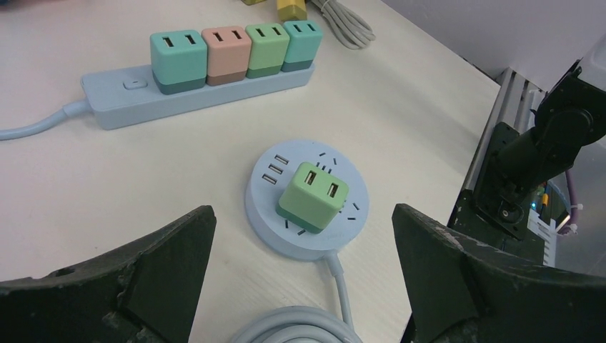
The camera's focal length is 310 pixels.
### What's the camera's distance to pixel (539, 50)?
~0.562m

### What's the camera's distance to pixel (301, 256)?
~0.252m

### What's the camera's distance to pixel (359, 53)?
~0.454m

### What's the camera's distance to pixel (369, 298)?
~0.263m

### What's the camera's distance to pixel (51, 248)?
~0.207m

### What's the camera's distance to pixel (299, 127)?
~0.339m

